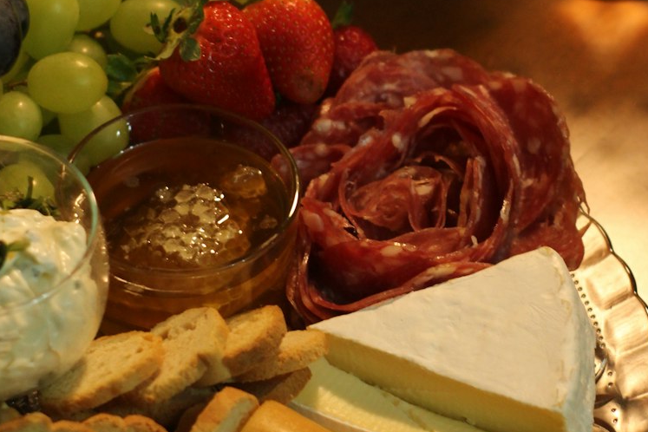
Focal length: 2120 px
Q1. Grasp planning: width of the small glass bowl at 191,211?
1) 5.9 cm 2) 3.6 cm
A1. 1

Q2. How far does the small glass bowl at 191,211 lie from the point of view of this shot?
1) 33.7 cm 2) 56.3 cm 3) 20.2 cm
A2. 2

Q3. Let me know the depth of the brie cheese wedge at 485,351.
1) 7.5 cm 2) 27.6 cm 3) 14.3 cm 4) 53.0 cm
A3. 4

Q4. I'd like to know the distance between the brie cheese wedge at 485,351 and the small glass bowl at 191,211.
1) 4.2 cm 2) 9.0 cm 3) 2.0 cm 4) 19.3 cm
A4. 2

